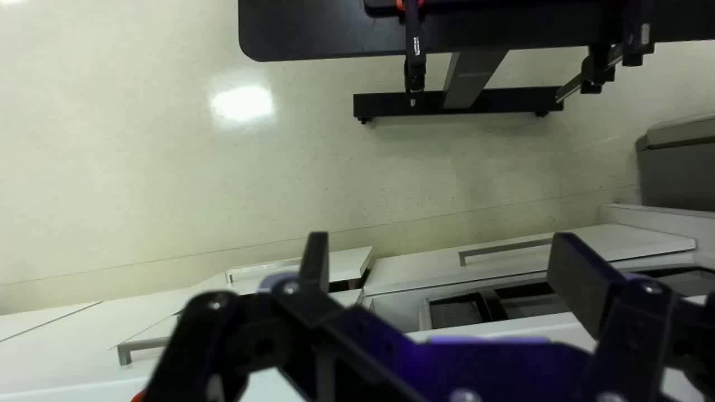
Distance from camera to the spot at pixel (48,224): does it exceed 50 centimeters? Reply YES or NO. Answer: YES
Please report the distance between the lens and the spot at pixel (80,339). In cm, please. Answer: 85.6 centimeters
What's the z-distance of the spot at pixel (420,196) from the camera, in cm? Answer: 120.9 centimeters
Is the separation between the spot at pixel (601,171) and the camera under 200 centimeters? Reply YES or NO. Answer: YES
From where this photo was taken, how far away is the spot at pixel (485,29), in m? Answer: 0.460 meters
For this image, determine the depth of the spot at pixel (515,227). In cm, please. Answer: 120.0 centimeters
